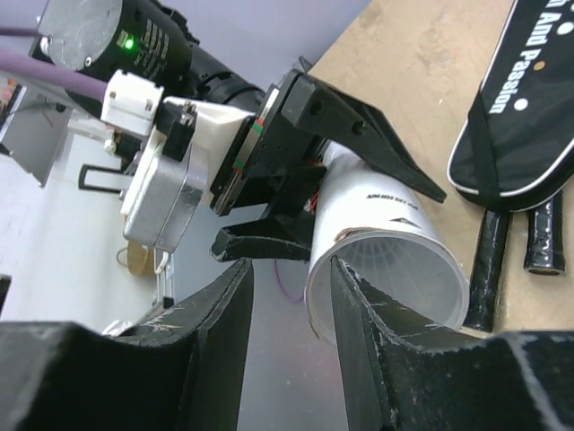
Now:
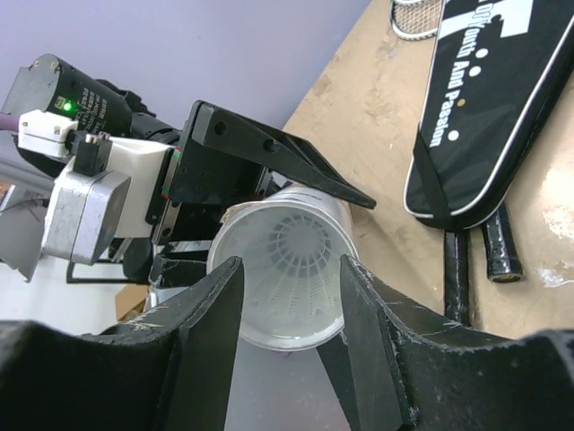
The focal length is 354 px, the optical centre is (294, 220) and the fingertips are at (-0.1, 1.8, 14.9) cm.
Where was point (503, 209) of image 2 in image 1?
[559, 198]
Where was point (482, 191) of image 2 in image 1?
[541, 176]
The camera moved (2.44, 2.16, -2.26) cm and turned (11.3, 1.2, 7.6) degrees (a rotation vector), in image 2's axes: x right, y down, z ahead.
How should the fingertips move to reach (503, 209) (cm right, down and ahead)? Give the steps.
In image 1: (559, 198)
Lens distortion: small
Corrected for the turn = (559, 198) rotated by (-11.3, -1.2, -7.6) degrees = (546, 234)
Disparity in x = 546 - 503 = 43 px
Pixels from centre = 546 - 294 = 252 px
Depth = (focal length × move right - pixels from centre × move ahead) / disparity = (354 × 2.44 - 252 × (-2.26)) / 43 = (863.76 - (-569.52)) / 43 = 1433.28 / 43 = 33.3 cm
Right of the camera ≈ 19.9 cm
Down from the camera ≈ -1.1 cm
From the fingertips = (right, down, depth) - fingertips = (19.9, -1.1, 33.3) - (-0.1, 1.8, 14.9) = (20.0, -2.9, 18.4) cm
Would closing now pinch that exact spot? no
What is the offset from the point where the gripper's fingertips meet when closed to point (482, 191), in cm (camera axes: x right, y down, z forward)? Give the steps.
In image 1: (541, 176)
Lens distortion: small
Corrected for the turn = (541, 176) rotated by (-11.3, -1.2, -7.6) degrees = (524, 215)
Disparity in x = 524 - 482 = 42 px
Pixels from centre = 524 - 294 = 230 px
Depth = (focal length × move right - pixels from centre × move ahead) / disparity = (354 × 2.44 - 230 × (-2.26)) / 42 = (863.76 - (-519.8)) / 42 = 1383.56 / 42 = 32.9 cm
Right of the camera = (x - centre x) × depth / focal length = (482 - 294) × 32.9 / 354 = 17.5 cm
Down from the camera = (y - centre y) × depth / focal length = (191 - 220) × 32.9 / 354 = -2.7 cm
From the fingertips = (right, down, depth) - fingertips = (17.5, -2.7, 32.9) - (-0.1, 1.8, 14.9) = (17.6, -4.5, 18.0) cm
Would closing now pinch that exact spot? no
